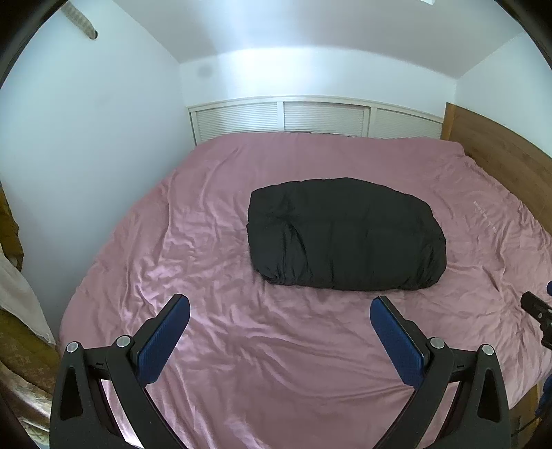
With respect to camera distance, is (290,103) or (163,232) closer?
(163,232)

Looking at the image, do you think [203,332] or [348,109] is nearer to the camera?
[203,332]

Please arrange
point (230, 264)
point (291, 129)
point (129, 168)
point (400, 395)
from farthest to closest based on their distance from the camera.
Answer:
point (291, 129) > point (129, 168) > point (230, 264) > point (400, 395)

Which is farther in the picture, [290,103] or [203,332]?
[290,103]

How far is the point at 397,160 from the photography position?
1.035 m

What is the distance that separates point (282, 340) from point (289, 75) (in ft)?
5.327

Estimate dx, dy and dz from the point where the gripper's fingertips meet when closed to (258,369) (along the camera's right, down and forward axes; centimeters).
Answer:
(-4.0, 22.2, 22.1)

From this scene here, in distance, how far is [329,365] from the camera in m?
0.352

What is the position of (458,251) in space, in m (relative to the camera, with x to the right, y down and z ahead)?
(0.630, 0.058, 0.554)

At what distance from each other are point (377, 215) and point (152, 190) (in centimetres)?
92.4

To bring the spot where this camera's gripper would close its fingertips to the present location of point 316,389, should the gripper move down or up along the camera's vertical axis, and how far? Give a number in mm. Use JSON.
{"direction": "down", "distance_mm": 251}

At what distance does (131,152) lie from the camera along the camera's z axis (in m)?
0.990

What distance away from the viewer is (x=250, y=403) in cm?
29.7

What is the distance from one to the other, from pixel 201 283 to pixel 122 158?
101.5 cm

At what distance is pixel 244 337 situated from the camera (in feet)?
1.318

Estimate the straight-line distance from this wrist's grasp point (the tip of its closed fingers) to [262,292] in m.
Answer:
0.366

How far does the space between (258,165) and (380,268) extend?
0.780m

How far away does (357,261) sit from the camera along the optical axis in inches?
18.53

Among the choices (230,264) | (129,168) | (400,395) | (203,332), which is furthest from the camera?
(129,168)

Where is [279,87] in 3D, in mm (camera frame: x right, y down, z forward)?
(1, -1108, 1317)

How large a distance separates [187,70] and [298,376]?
6.443 feet

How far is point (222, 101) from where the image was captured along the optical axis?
1415mm

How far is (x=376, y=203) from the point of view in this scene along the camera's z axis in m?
0.594

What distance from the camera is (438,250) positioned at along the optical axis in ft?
1.474

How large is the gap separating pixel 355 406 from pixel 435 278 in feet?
1.206

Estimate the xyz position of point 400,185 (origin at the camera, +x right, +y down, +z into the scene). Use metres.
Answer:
(0.560, -0.230, 0.861)

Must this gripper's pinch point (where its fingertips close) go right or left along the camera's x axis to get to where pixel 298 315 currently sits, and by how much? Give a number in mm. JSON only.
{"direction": "right", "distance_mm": 40}
